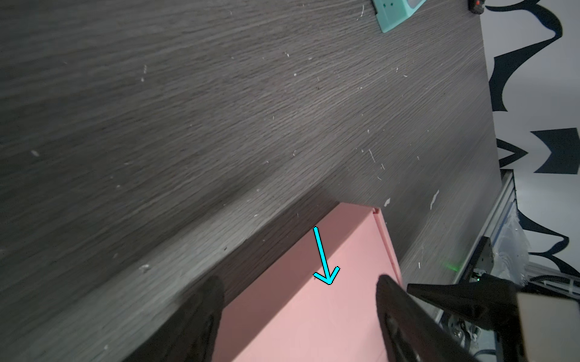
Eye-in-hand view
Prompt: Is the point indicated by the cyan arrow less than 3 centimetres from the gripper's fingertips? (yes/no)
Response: no

